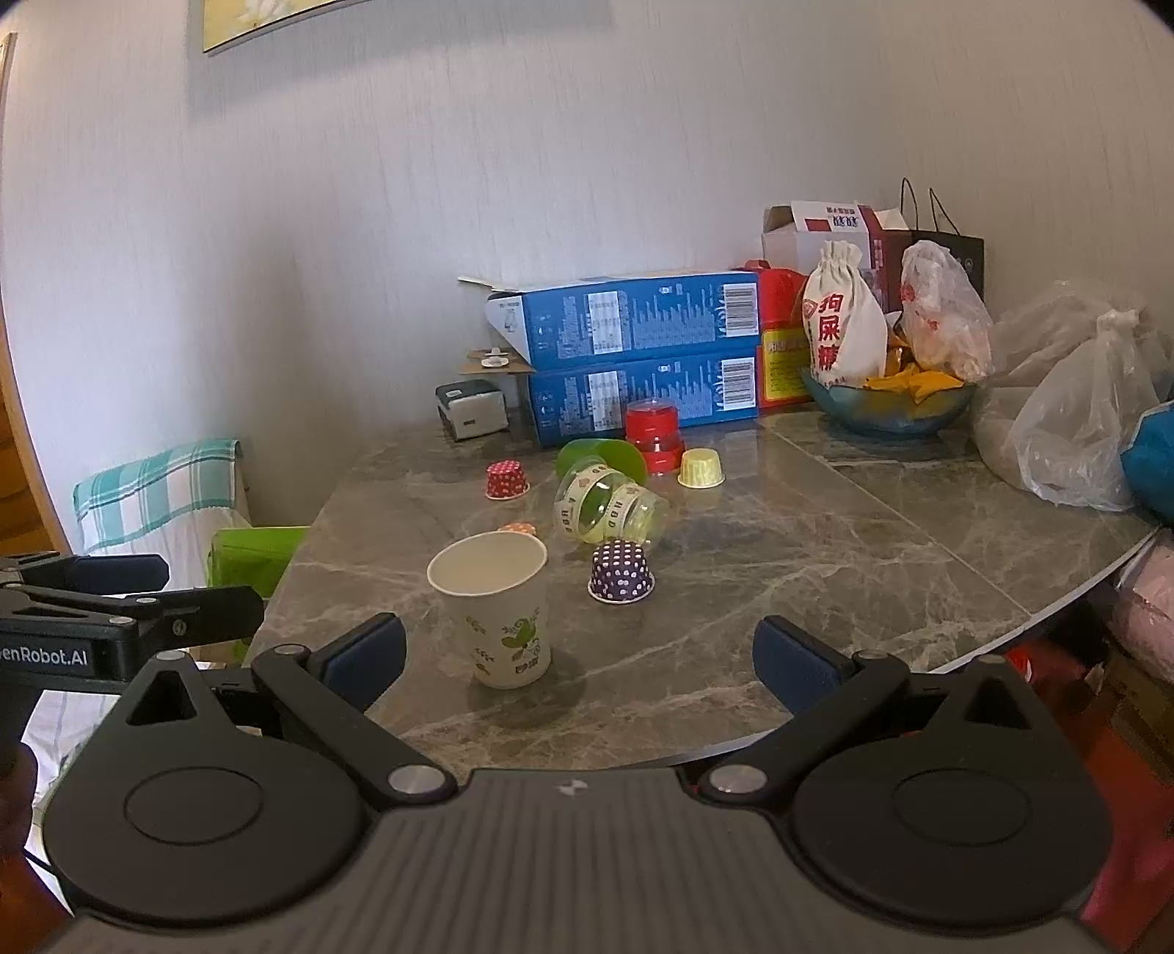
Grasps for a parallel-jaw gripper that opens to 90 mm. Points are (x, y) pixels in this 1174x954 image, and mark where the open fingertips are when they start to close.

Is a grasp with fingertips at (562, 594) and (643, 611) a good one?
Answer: No

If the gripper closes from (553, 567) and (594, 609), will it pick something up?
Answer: No

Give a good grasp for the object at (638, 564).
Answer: [[582, 567], [664, 596]]

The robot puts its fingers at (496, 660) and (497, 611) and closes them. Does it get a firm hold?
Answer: Yes

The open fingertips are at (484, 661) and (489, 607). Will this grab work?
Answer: Yes

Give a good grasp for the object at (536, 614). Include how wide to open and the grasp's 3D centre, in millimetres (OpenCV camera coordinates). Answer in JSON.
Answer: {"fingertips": [[433, 623], [564, 622]], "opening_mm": 81, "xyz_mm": [-51, 77, 311]}

